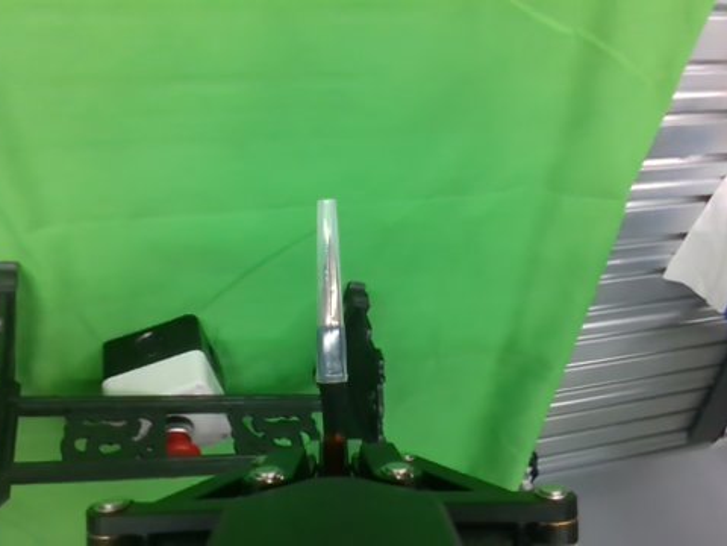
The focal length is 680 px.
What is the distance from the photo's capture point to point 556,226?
0.537 m

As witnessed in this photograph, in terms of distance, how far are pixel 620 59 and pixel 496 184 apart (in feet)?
0.373

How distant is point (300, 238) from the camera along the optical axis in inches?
18.97

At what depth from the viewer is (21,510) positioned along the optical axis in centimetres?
59.4

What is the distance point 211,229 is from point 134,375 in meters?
0.114

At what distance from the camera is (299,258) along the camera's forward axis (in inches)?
19.41

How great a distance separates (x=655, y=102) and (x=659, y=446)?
1.718 feet

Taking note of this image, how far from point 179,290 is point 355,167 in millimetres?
151

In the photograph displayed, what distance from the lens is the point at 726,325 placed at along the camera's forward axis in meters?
0.720

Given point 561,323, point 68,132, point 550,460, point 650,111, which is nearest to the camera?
point 68,132

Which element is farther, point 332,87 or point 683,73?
point 683,73

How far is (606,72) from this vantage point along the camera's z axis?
458 millimetres

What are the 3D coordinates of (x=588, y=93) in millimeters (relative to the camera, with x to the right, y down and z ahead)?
(151, -121, 465)

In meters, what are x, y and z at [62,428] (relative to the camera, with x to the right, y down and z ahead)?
(-0.196, 0.101, 0.444)

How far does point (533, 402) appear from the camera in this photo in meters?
0.656

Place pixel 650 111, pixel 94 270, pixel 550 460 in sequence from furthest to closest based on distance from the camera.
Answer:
pixel 550 460
pixel 650 111
pixel 94 270

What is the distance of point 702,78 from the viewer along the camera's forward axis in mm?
495

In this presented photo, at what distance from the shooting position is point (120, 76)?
0.370m

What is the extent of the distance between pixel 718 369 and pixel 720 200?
274 mm

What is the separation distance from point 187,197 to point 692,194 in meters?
0.411

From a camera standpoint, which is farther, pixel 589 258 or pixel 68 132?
pixel 589 258

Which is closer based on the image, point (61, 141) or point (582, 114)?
point (61, 141)

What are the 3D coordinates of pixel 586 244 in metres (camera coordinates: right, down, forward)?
(0.177, -0.022, 0.549)
